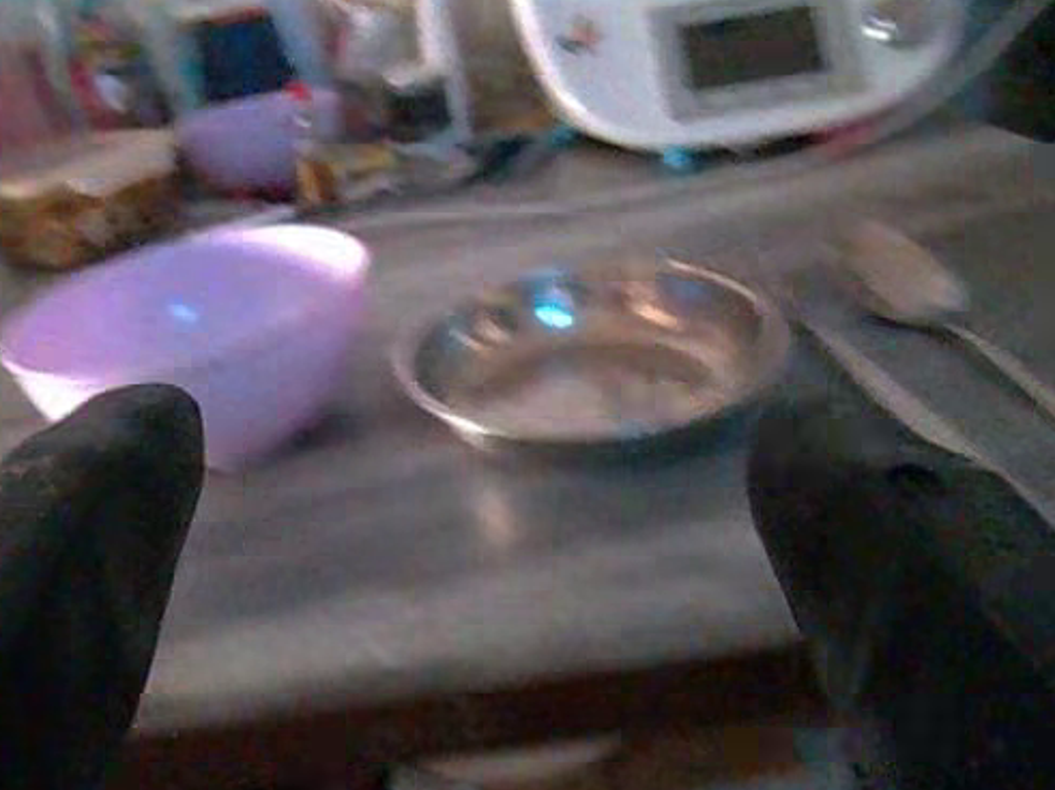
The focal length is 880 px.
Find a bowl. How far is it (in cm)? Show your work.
Location: (622, 353)
Endpoints: (394, 362), (787, 350)
Size in the image = √((787 - 394)² + (362 - 350)²) = 393 px
True size ≈ 14.8 cm
Distance from the camera = focal length × true size / size in the image = 880 × 14.8 / 393 = 33.1 cm
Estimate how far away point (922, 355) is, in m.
0.322
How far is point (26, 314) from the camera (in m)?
0.359
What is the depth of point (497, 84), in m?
0.708
